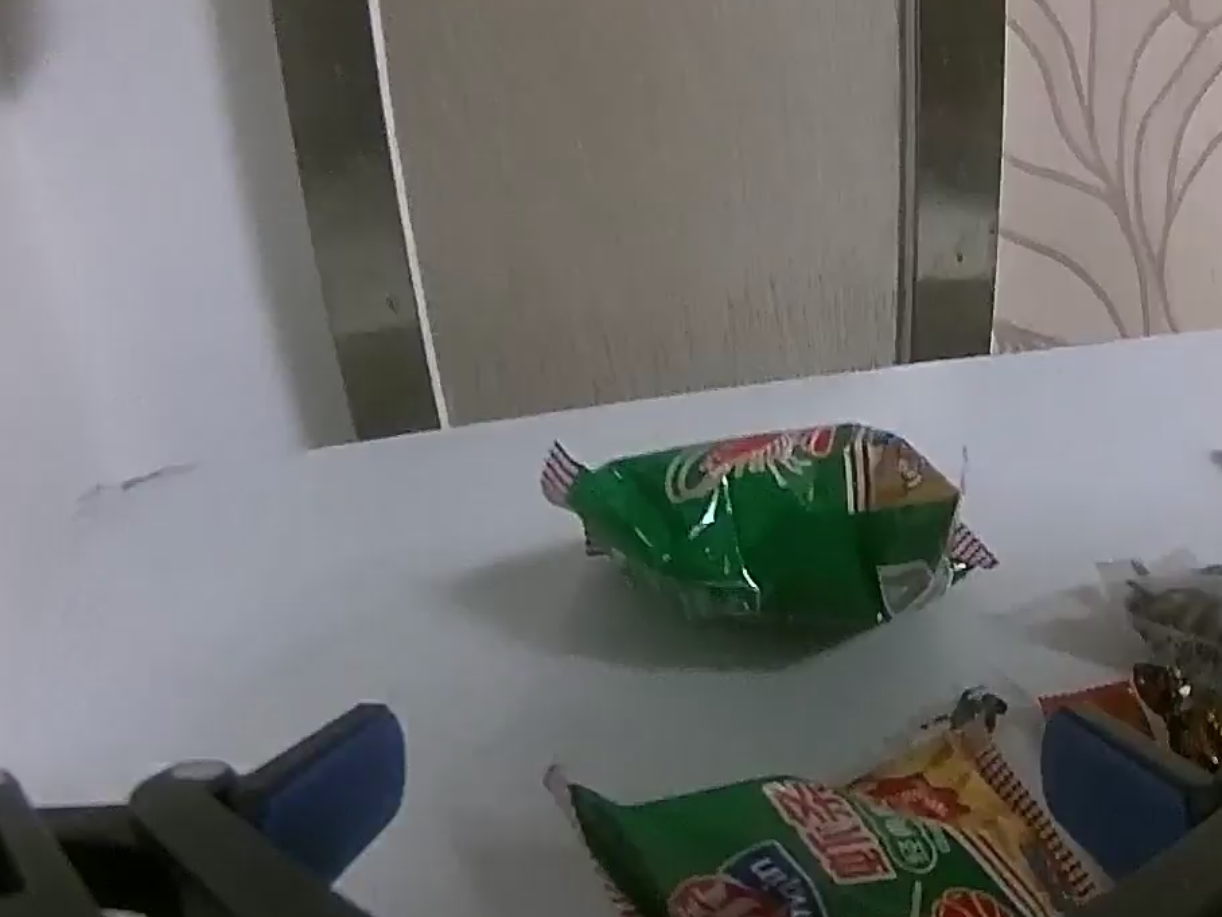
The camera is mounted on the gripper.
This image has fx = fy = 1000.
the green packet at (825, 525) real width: 5.5 centimeters.
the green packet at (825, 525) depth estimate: 28.4 centimeters.
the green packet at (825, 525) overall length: 10.7 centimeters.
